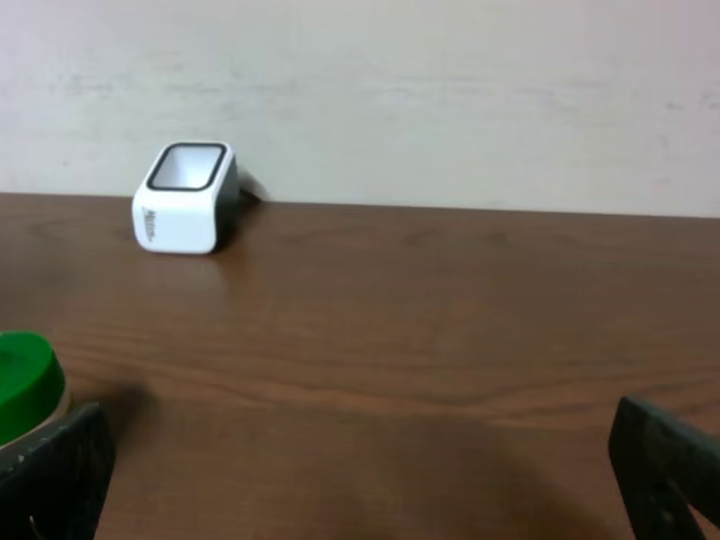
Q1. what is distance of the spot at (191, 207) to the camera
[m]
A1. 0.472

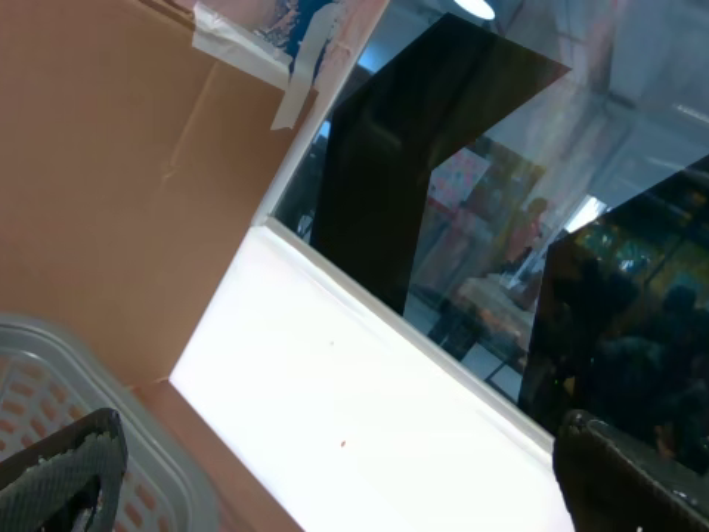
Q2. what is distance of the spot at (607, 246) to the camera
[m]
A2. 0.630

